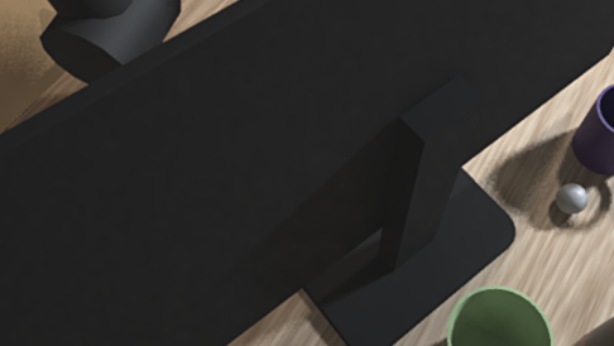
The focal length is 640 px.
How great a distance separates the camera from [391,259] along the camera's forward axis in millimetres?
630

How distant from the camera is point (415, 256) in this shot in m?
0.652

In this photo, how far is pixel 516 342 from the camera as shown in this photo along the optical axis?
59.2cm

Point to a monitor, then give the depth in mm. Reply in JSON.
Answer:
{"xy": [273, 143], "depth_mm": 335}

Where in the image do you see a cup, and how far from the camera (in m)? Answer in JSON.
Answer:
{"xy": [498, 341], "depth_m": 0.615}

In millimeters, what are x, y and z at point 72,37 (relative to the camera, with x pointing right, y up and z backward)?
(-207, 121, -577)

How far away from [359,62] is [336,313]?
0.360m

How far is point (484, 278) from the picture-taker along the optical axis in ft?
2.125

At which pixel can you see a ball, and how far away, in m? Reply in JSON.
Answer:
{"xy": [571, 198], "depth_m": 0.649}

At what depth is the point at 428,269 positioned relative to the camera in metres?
0.645

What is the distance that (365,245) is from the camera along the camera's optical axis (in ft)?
2.165

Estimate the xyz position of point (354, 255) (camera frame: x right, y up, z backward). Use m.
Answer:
(0.050, -0.085, -0.656)

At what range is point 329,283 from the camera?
644mm

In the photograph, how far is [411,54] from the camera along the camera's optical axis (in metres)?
0.360
